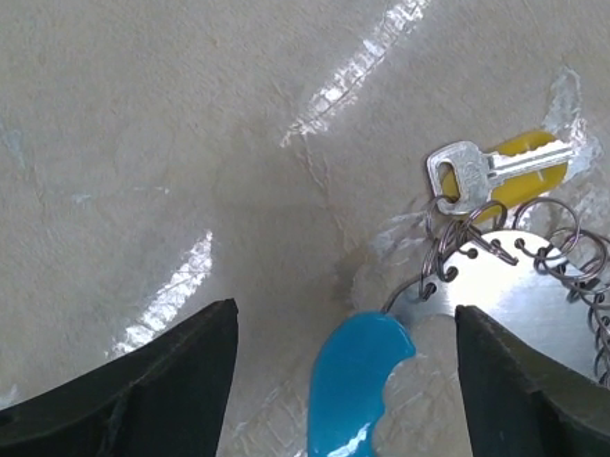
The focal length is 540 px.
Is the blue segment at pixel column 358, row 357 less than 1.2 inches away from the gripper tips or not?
No.
